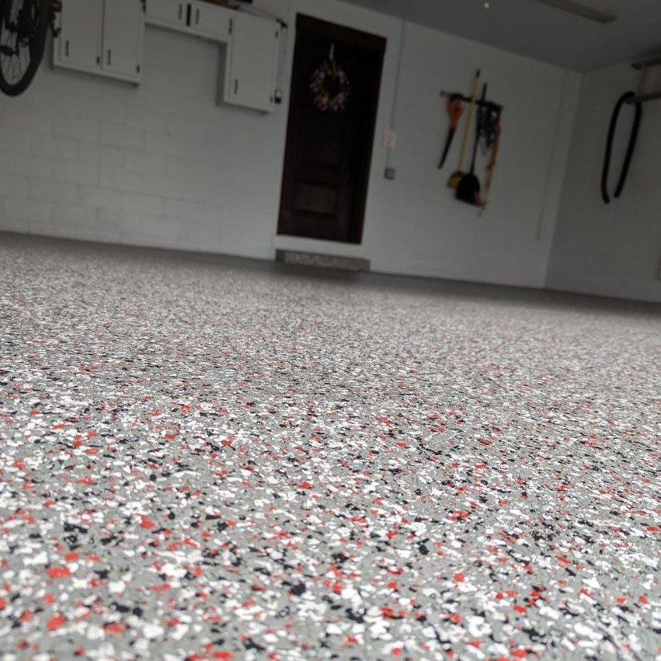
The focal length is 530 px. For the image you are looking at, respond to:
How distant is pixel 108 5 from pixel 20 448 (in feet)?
17.0

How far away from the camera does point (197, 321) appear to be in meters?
1.15

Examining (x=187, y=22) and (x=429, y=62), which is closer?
(x=187, y=22)

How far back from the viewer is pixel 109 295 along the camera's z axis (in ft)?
4.53

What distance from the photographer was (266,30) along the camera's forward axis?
4.98 metres

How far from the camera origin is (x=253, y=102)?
5.11 m

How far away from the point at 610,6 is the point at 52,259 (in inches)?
213

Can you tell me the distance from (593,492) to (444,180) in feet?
20.7

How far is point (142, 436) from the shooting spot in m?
0.48

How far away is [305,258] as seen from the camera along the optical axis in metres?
5.42

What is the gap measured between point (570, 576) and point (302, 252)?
17.2ft

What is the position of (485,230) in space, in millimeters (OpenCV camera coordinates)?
(1988, -1283, 6770)

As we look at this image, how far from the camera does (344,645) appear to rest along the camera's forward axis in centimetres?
26

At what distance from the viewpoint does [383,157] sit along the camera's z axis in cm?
601

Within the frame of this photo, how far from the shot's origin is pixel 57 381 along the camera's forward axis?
0.60m

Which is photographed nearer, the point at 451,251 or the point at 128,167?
the point at 128,167

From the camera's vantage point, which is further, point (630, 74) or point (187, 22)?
point (630, 74)

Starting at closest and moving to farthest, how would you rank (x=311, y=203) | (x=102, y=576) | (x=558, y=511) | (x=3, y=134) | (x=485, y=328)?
(x=102, y=576) < (x=558, y=511) < (x=485, y=328) < (x=3, y=134) < (x=311, y=203)

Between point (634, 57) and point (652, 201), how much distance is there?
1.74m

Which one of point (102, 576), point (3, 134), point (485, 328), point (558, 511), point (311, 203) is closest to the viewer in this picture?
point (102, 576)

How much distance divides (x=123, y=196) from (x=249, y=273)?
2.69 m

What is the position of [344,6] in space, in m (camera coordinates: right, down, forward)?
(0.15, -3.39, 5.54)

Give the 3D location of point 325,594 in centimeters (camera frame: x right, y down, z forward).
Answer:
(0, 15, 29)
